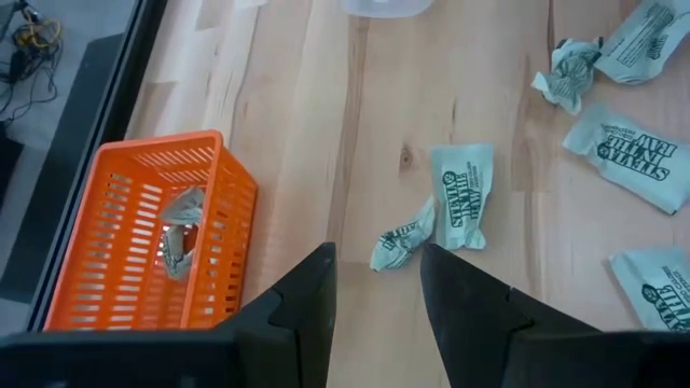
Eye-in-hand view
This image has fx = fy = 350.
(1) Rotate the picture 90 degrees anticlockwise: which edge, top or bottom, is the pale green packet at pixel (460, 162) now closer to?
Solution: top
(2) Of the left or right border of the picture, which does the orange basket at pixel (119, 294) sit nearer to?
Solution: left
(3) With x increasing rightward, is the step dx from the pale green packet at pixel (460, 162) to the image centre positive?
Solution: no
